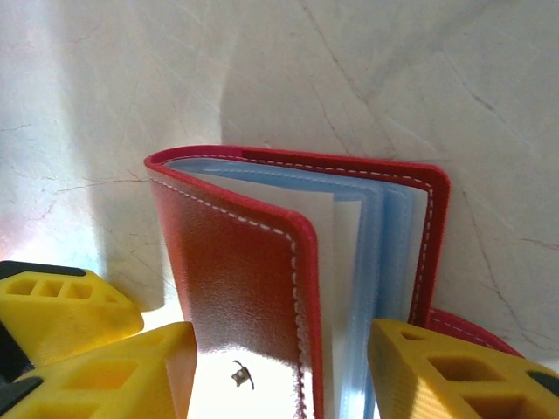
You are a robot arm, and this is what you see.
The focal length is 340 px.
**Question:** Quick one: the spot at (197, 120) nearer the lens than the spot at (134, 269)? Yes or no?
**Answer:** Yes.

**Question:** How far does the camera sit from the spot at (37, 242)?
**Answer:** Approx. 20.0 cm.

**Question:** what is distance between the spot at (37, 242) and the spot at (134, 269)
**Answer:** Approx. 8.4 cm.

